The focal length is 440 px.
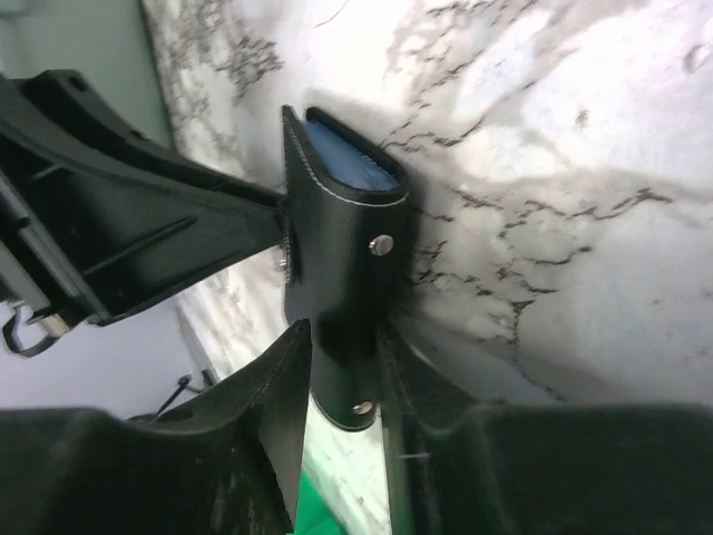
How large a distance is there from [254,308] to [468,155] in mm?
242

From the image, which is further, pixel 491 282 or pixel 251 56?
pixel 251 56

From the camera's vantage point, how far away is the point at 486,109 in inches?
3.82

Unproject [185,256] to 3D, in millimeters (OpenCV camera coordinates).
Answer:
(-72, -6, 179)

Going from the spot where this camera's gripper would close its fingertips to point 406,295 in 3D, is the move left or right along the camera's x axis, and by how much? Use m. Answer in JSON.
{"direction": "right", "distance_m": 0.021}

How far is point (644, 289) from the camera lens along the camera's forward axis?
7.8 cm

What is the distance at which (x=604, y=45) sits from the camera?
0.238 feet

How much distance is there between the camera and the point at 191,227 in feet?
0.572

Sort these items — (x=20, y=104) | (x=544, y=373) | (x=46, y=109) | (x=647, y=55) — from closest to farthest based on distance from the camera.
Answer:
(x=647, y=55) → (x=544, y=373) → (x=20, y=104) → (x=46, y=109)

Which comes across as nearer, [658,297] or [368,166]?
[658,297]

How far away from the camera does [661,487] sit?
29mm

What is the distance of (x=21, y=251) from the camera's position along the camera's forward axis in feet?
0.552

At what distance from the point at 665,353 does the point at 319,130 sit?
0.387 feet

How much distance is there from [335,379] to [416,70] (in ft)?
0.331

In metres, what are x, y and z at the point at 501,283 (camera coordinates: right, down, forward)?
(0.035, 0.003, 0.107)

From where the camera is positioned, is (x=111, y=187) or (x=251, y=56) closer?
(x=111, y=187)

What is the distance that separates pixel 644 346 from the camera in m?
0.081

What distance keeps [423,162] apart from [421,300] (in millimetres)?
43

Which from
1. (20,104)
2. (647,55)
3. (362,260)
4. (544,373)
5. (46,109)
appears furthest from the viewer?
(46,109)

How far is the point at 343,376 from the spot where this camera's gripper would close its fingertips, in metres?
0.017

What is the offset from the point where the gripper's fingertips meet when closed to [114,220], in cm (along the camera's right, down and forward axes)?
(-9.1, -3.9, 2.2)

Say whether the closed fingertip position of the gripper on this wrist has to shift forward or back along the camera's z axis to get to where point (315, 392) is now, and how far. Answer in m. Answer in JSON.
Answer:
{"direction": "forward", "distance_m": 0.021}

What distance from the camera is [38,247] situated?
0.547ft

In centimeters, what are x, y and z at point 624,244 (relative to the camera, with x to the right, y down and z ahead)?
(4.8, -0.5, 7.9)

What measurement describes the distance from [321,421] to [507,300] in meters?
0.181

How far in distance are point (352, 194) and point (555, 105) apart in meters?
0.051

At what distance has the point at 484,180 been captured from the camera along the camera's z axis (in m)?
0.103
